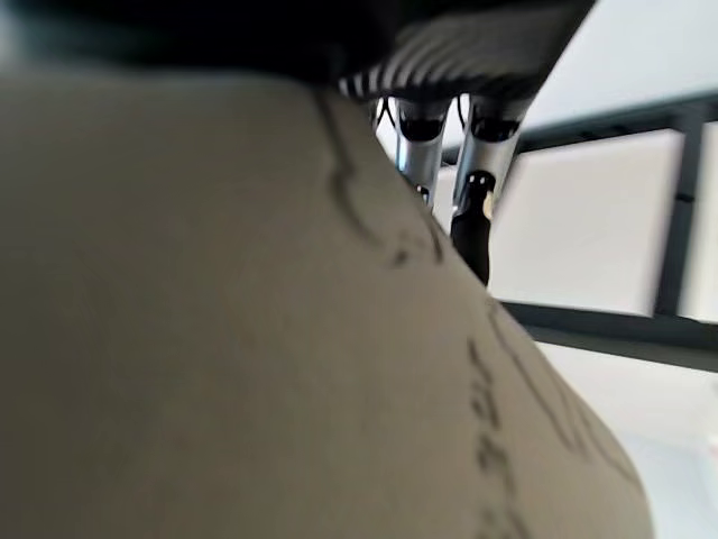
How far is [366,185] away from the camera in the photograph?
2.34 inches

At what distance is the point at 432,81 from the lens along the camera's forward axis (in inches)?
2.69

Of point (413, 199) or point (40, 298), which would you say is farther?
point (413, 199)

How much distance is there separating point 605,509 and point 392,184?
0.290 feet

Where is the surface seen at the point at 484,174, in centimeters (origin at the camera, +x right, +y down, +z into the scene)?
(4.8, -3.8, 12.0)

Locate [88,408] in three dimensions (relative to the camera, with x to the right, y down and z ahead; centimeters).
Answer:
(-2.4, 1.2, 3.3)

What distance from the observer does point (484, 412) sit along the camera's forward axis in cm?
5.1

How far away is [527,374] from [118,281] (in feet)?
0.229

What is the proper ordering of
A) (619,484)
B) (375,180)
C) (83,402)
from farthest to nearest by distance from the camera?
(619,484) > (375,180) > (83,402)

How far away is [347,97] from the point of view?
64 millimetres

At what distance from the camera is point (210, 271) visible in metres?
0.044

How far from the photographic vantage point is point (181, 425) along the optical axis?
36 millimetres

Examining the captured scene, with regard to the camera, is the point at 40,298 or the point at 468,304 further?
the point at 468,304

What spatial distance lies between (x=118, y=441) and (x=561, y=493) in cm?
6.9

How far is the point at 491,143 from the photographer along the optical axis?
0.110 meters

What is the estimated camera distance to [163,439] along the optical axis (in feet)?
0.115

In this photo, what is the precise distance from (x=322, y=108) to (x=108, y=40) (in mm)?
31
